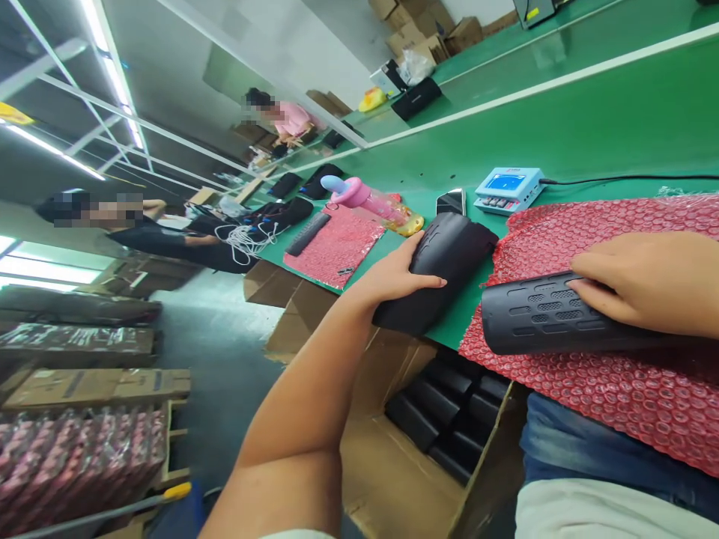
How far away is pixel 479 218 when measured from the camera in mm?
405

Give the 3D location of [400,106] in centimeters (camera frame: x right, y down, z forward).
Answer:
(15.0, -92.3, 108.0)

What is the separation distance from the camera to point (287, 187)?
82.06 inches

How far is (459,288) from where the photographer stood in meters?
0.326

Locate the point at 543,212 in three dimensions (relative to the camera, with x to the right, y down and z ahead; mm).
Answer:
(245, -116, 280)

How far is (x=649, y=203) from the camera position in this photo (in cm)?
16.2

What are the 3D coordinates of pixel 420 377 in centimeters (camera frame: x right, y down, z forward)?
(19.2, 51.8, 88.5)

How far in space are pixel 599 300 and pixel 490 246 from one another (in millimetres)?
225

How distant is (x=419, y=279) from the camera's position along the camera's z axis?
285 millimetres

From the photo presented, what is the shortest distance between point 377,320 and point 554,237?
11.21 inches

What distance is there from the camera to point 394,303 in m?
0.337

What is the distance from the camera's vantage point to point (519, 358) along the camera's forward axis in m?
0.234

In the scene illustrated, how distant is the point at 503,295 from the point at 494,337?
5.2cm

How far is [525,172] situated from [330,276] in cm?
60.0

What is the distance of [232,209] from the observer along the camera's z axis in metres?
2.507

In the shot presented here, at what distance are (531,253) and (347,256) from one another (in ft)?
1.759

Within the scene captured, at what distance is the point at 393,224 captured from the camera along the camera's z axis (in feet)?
1.770

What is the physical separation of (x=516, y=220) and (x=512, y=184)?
0.080 m
